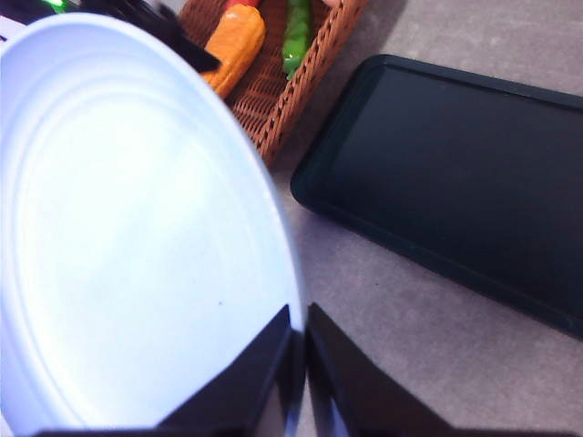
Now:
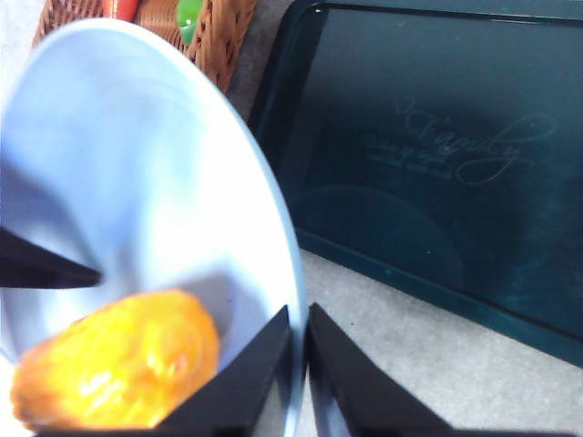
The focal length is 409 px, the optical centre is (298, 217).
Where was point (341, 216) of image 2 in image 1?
[379, 207]
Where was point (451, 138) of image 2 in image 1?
[468, 165]
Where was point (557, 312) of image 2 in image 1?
[528, 284]
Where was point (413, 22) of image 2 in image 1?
[450, 87]
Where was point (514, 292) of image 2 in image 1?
[500, 269]
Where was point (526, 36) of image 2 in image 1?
[526, 108]
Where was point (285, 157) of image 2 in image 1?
[341, 163]
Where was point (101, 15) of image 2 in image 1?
[211, 39]
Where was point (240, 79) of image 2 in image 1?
[312, 105]
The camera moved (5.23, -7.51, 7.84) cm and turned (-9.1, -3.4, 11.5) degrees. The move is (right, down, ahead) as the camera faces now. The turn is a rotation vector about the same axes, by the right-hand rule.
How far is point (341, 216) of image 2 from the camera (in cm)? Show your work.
Match in image 1: (379, 207)
Lens distortion: small
Corrected for the turn = (379, 207) rotated by (9.1, 3.4, -11.5) degrees = (396, 122)
Parallax in y = 122 - 216 = -94 px
Pixels from centre = 122 - 217 = -95 px
Depth = (focal length × move down - pixels from centre × move ahead) / parallax = (409 × (-7.51) - (-95) × 7.84) / (-94) = (-3071.59 - (-744.8)) / (-94) = -2326.79 / (-94) = 24.8 cm
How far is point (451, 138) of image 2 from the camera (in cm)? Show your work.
Match in image 1: (468, 165)
Lens distortion: small
Corrected for the turn = (468, 165) rotated by (9.1, 3.4, -11.5) degrees = (483, 57)
Parallax in y = 57 - 138 = -81 px
Pixels from centre = 57 - 217 = -160 px
Depth = (focal length × move down - pixels from centre × move ahead) / parallax = (409 × (-7.51) - (-160) × 7.84) / (-81) = (-3071.59 - (-1254.4)) / (-81) = -1817.19 / (-81) = 22.4 cm
